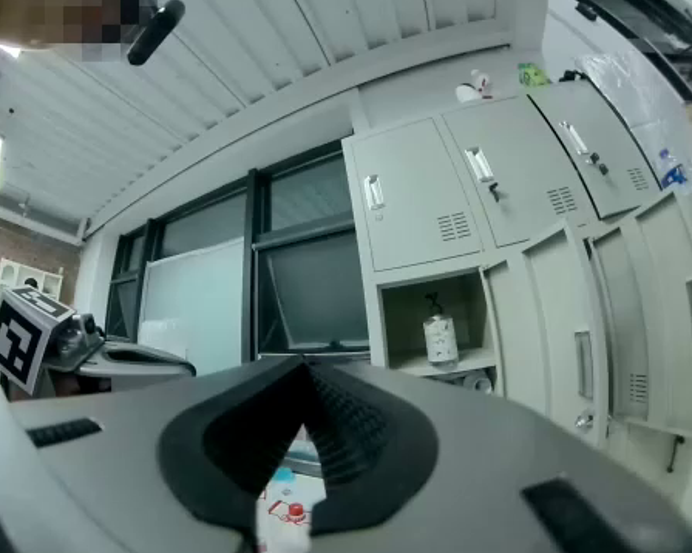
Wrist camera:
> How far away from the viewer does the white bottle @ (439,340) sit, in inches? Digits only.
21.3
> Please give distance of the open locker @ (434,311) from pixel (266,178). Use inches. Digits only.
71.0
> So is pixel (488,164) further from the camera than 10 in, would you say? (yes/no)
yes
> What distance is pixel (178,366) from the camera at, in inches? Digits only.
7.2
> How far does the camera sit from the open locker @ (434,311), in inches? Digits only.
22.9
> Tell me the distance from the viewpoint to pixel (411,352). Use inches. Digits only.
29.9
